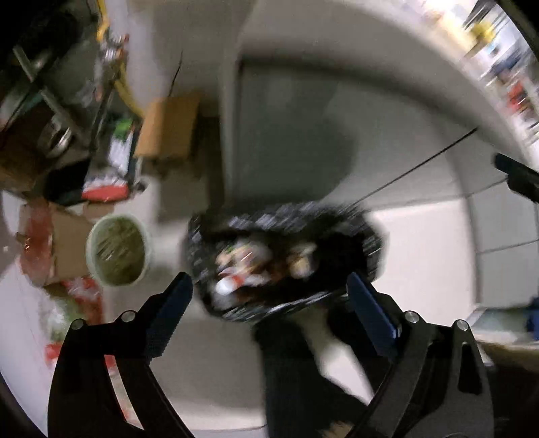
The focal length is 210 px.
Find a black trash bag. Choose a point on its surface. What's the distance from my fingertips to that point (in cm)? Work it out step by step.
Where the fingertips would meet: pixel (270, 273), depth ≈ 13.1 cm
Black trash bag: pixel (286, 259), depth ≈ 69.3 cm
Ahead = object depth − fingertip depth = 69.3 − 13.1 = 56.2 cm
Right of the fingertips ≈ 5.4 cm
Down from the fingertips ≈ 10.2 cm
Total distance = √(ahead² + right² + down²) = √(56.2² + 5.4² + 10.2²) = 57.4 cm
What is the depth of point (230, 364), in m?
0.67
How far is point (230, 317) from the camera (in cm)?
36.5
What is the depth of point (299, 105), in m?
0.16
